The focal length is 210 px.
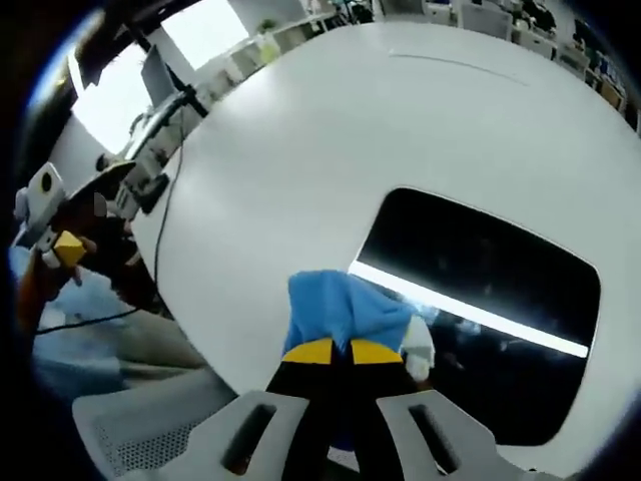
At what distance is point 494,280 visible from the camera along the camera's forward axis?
0.112m

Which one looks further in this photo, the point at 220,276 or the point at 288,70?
the point at 288,70

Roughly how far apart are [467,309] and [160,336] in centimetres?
73.3

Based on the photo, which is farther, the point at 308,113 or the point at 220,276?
the point at 308,113

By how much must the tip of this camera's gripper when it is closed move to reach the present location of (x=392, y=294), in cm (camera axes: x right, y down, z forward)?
(2.9, -2.3, 0.5)

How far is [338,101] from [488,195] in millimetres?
234

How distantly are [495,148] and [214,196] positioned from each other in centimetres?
34.0

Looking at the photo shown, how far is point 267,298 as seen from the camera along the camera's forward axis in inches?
6.44

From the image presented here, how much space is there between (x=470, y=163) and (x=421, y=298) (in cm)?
13.4

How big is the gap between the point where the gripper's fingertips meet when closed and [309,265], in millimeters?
60

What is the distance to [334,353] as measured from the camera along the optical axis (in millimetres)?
93

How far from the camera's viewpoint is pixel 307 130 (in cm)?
23.9

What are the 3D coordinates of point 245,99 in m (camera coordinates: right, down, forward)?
(-0.205, -0.352, 0.393)

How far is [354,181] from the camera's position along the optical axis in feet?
0.600

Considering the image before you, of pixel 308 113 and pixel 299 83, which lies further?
pixel 299 83

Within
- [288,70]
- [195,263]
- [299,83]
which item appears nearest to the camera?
[195,263]

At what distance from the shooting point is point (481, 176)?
147 millimetres

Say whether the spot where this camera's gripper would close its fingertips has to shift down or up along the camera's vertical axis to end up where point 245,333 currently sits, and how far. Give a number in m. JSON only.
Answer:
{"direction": "down", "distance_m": 0.019}

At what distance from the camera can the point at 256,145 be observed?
10.38 inches

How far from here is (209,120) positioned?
0.426 metres

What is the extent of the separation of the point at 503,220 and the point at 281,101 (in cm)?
37.6

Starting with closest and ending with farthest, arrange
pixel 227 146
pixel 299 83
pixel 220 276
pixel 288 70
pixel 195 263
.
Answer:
1. pixel 220 276
2. pixel 195 263
3. pixel 227 146
4. pixel 299 83
5. pixel 288 70

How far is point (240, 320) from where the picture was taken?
0.537ft

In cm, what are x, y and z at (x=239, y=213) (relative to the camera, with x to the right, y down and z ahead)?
(-9.9, -3.4, 21.5)

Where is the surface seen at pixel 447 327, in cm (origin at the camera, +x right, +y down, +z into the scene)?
(7.4, 5.2, 11.2)

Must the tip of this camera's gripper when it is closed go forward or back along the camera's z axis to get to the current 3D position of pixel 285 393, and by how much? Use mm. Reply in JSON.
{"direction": "back", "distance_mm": 68}

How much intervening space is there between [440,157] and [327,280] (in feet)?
0.498
